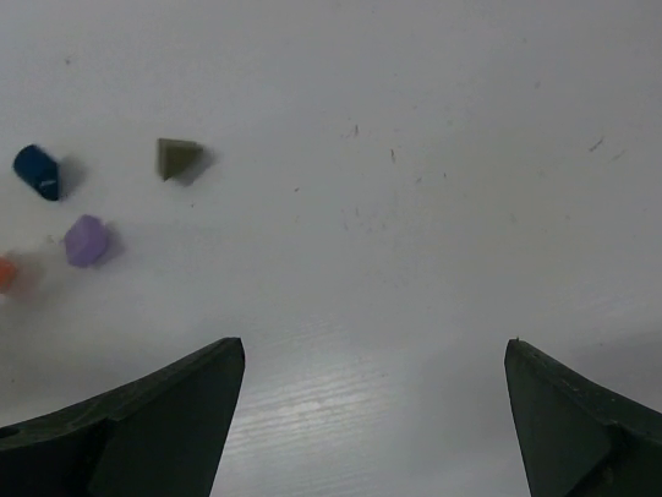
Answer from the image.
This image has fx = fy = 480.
Edge to edge, how wide is the purple block located at 87,238? Use a full sentence.
Answer: The physical width of the purple block located at 87,238 comes out to 4.0 centimetres.
What's the distance between the purple block located at 87,238 and the orange cube located at 3,269? Use a full sentence.
Answer: The Euclidean distance from the purple block located at 87,238 to the orange cube located at 3,269 measures 7.1 centimetres.
What is the distance between the camera and the purple block located at 87,238? Use a full sentence.
Answer: The distance between the lens and the purple block located at 87,238 is 38.5 centimetres.
